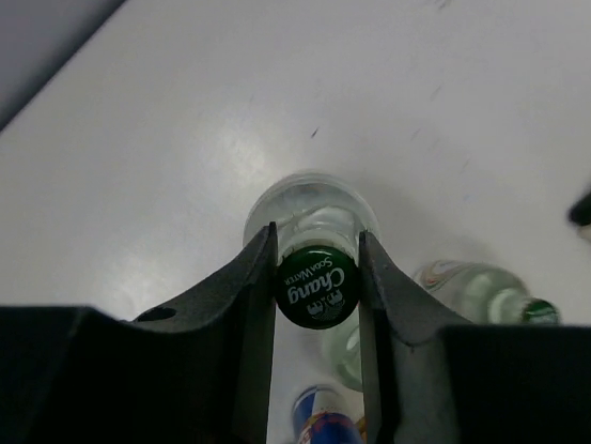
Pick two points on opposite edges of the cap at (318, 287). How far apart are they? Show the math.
Actual size ≈ 1.8 cm
Edges: (276, 287), (359, 287)
Apparent size = 359 - 276 = 83 px
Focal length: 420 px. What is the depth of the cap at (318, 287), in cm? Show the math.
Depth = focal length * actual size / apparent size = 420 * 1.8 / 83 = 9.1 cm
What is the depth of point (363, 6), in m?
0.448
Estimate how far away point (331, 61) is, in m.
0.434
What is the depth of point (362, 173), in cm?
42.8
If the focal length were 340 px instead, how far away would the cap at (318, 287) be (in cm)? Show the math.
Depth = focal length * actual size / apparent size = 340 * 1.8 / 83 = 7.4 cm
